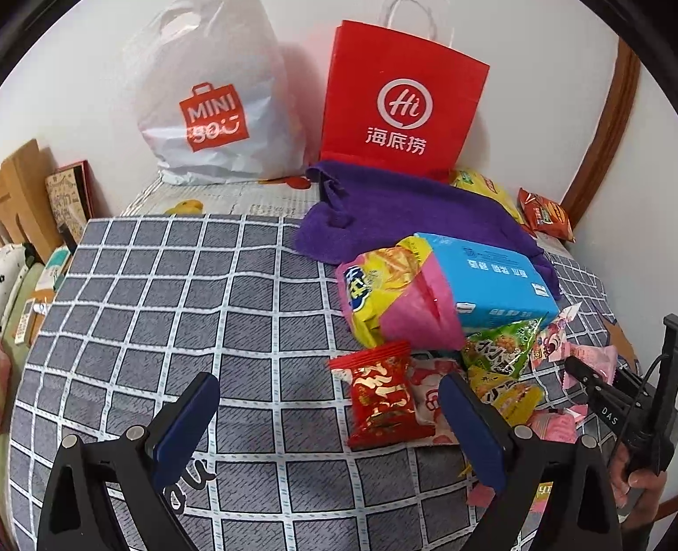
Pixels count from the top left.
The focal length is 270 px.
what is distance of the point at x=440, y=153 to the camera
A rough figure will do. 40 cm.
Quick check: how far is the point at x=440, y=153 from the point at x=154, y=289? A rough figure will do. 44 cm.
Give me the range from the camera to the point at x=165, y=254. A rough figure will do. 24 cm.
